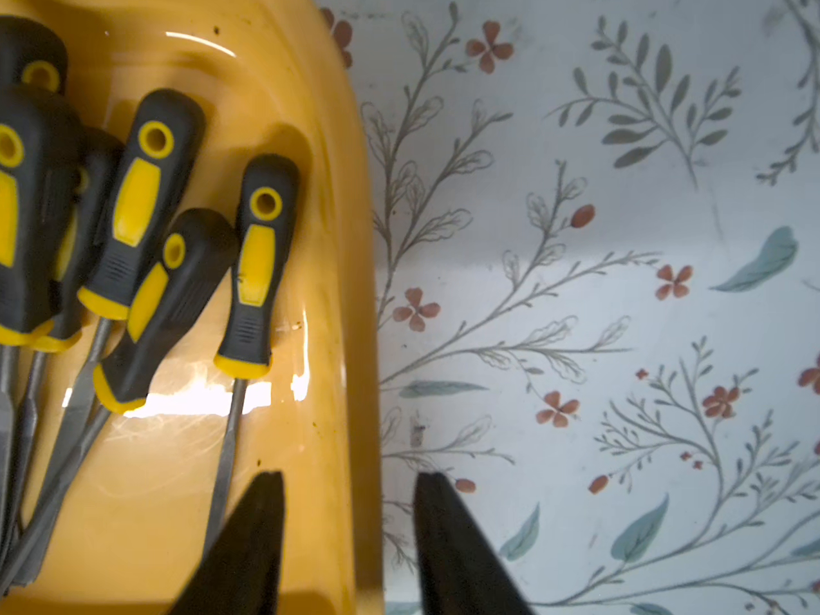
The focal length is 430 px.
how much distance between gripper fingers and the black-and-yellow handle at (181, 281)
6 cm

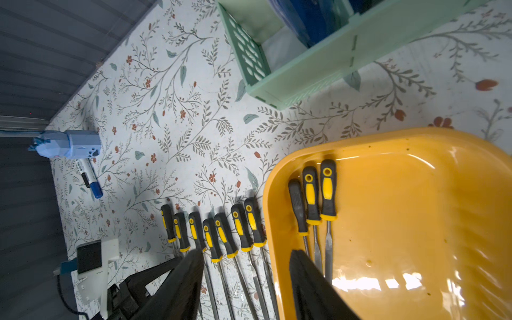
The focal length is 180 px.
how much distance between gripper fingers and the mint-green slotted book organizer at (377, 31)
17 cm

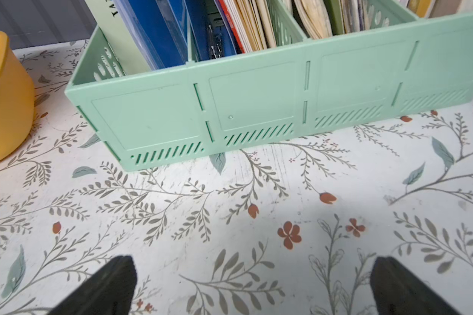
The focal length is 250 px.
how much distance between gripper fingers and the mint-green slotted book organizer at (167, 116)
14 cm

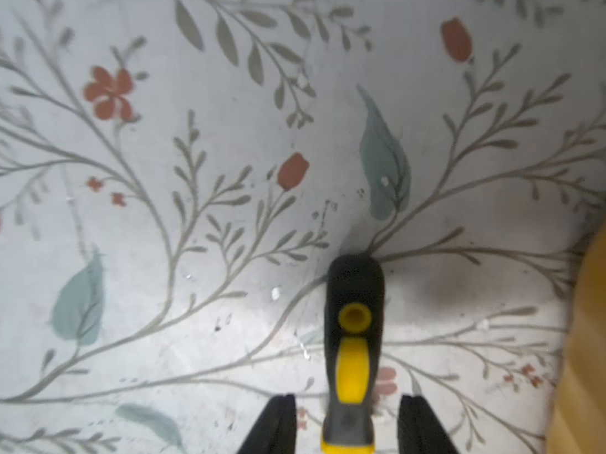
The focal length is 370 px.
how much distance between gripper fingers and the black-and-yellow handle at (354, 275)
3 cm

